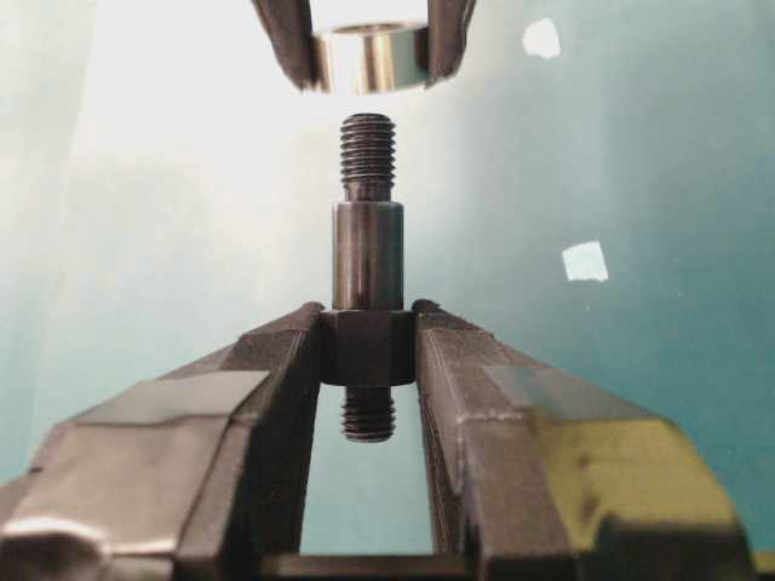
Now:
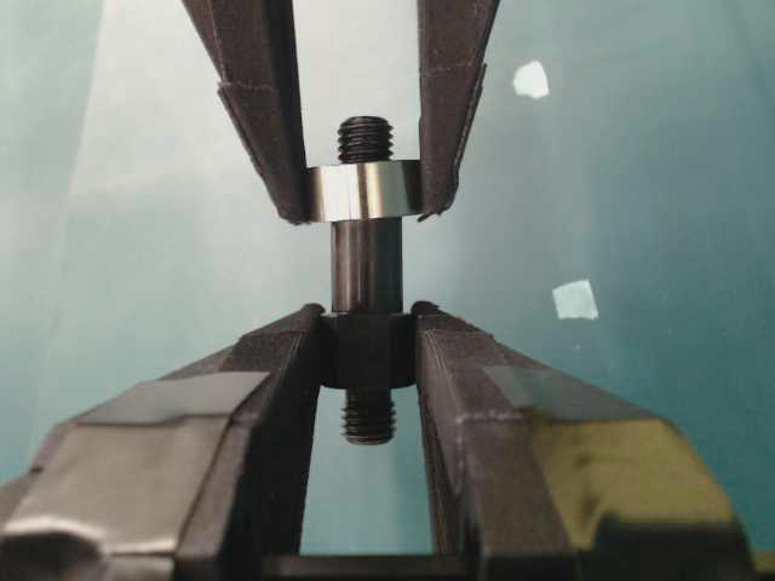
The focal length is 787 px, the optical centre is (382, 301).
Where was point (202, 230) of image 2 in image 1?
[207, 191]
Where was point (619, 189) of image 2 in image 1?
[630, 150]
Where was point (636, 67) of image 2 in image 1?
[648, 26]
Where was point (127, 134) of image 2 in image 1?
[130, 94]
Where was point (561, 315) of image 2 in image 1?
[570, 276]
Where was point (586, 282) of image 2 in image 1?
[596, 243]
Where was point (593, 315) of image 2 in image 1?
[603, 276]
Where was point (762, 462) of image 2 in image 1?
[771, 424]
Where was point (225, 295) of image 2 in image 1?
[231, 257]
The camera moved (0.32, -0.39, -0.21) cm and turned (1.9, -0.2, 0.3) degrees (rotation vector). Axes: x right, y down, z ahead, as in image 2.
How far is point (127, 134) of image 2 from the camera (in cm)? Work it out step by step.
Same point in image 1: (130, 94)
Lens distortion: small
Without the rotation = (130, 94) rotated by (-1.9, 0.2, -0.3) degrees = (134, 123)
Disparity in y = 123 − 134 = -11 px
Pixels from centre = 123 − 301 = -178 px
Depth = (focal length × move down − pixels from centre × move ahead) ÷ disparity = (787 × (-0.39) − (-178) × (-0.21)) ÷ (-11) = (-306.93 − 37.38) ÷ (-11) = -344.31 ÷ (-11) = 31.3 cm
